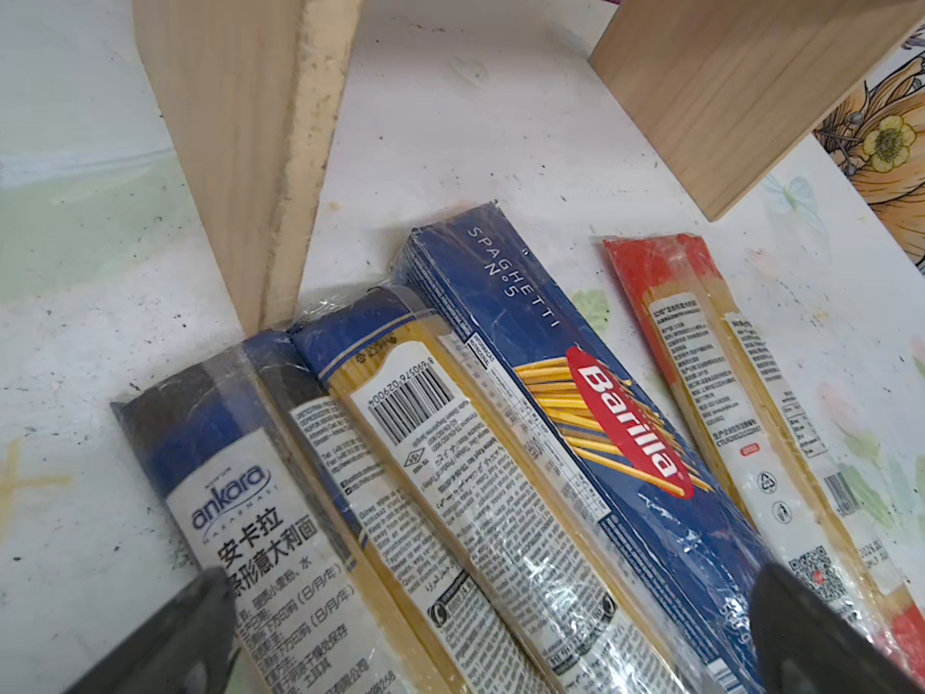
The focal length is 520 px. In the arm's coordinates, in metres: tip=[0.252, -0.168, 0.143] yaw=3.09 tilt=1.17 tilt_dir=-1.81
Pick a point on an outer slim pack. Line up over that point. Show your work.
Outer slim pack: at (636, 481)
Where the gripper would land: (368, 663)
Gap right in the picture ≈ 0.110 m
Gap up in the picture ≈ 0.066 m
Picture right, in the arm's axes = (cos(yaw), sin(yaw)) = (cos(3.09), sin(3.09)) = (-0.999, 0.052)
Picture up, in the arm's axes = (-sin(yaw), cos(yaw)) = (-0.052, -0.999)
Move = gap right × picture right + gap up × picture up = 0.110 × (-0.999, 0.052) + 0.066 × (-0.052, -0.999) = (-0.113, -0.060) m
Target = tip + move = (0.252, -0.168) + (-0.113, -0.060) = (0.139, -0.228) m
Length of the move = √((-0.113)² + (-0.060)²) = 0.128 m
Already lined up (within 0.02 m)? 0.128 ≥ 0.02, so no
